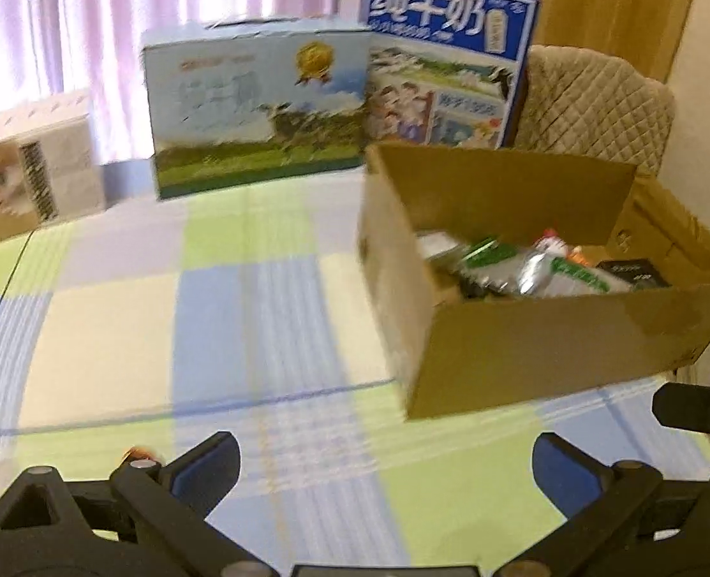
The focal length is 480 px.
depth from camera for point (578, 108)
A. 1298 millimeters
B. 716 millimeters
B
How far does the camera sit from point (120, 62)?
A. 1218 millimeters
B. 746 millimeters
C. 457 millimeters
A
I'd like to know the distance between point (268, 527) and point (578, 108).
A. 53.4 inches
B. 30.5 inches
B
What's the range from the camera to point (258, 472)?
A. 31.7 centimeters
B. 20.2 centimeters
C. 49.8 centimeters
A
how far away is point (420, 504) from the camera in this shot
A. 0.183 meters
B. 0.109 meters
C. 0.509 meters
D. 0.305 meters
D
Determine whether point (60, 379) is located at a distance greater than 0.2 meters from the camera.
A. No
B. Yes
B
